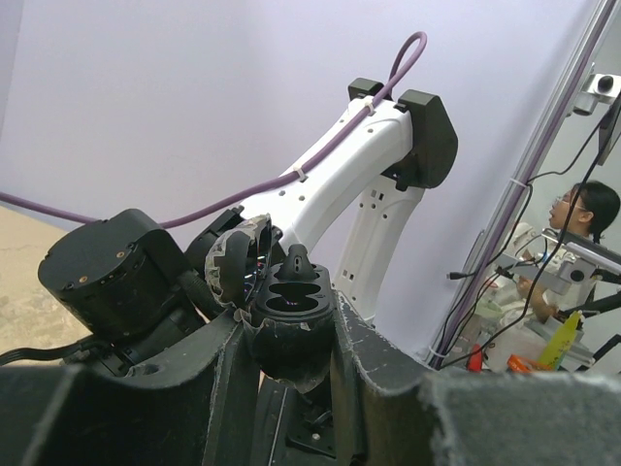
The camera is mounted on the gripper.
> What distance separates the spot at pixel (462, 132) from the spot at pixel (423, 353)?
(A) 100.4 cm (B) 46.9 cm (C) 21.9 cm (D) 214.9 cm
(B) 46.9 cm
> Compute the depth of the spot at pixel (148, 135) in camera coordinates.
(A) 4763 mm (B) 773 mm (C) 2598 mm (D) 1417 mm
(B) 773 mm
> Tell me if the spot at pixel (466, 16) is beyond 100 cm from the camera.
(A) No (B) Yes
(A) No
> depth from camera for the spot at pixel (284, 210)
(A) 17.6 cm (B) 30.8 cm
(B) 30.8 cm
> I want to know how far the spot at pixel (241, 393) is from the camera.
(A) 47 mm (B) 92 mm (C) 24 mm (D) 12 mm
(B) 92 mm
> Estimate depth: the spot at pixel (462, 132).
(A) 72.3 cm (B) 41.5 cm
(A) 72.3 cm
